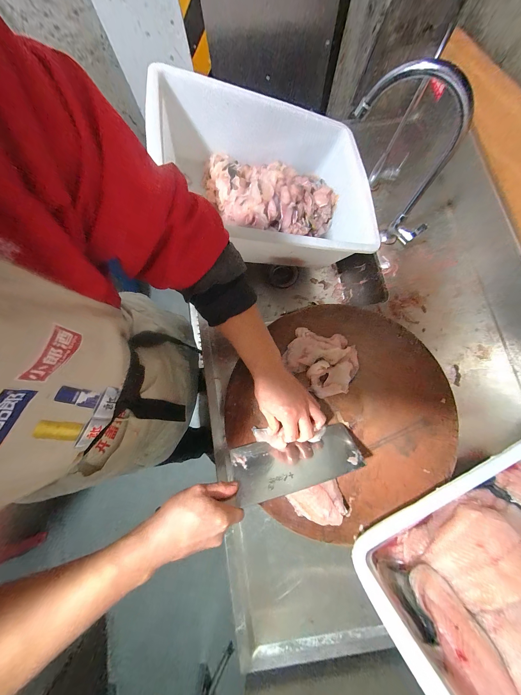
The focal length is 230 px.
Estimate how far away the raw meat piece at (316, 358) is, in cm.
42.8
